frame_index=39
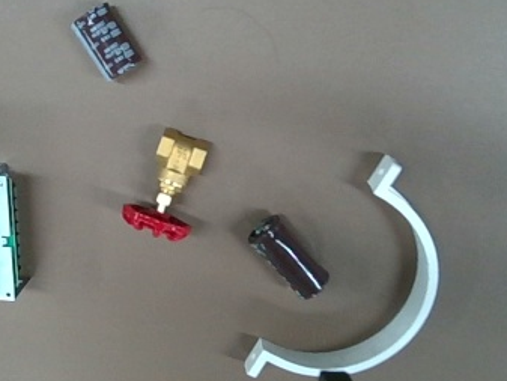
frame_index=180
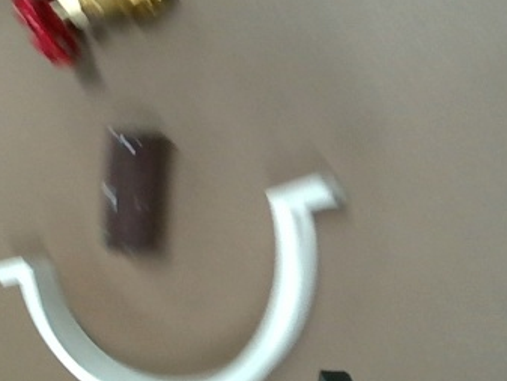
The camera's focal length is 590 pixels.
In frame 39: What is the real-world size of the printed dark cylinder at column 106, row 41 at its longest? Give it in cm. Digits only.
4.9

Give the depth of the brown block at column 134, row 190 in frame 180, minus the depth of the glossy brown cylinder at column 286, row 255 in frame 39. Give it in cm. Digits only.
-13.4

